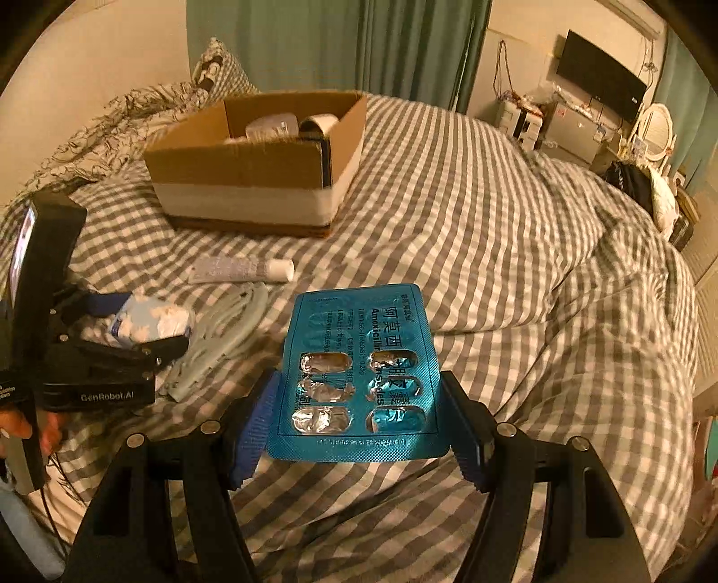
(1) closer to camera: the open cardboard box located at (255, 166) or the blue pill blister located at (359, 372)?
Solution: Closer: the blue pill blister
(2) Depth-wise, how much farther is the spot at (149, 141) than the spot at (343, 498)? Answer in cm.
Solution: 23.1 cm farther.
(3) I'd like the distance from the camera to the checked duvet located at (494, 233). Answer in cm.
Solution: About 29.4 cm from the camera.
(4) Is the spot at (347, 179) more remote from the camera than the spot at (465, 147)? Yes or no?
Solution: no
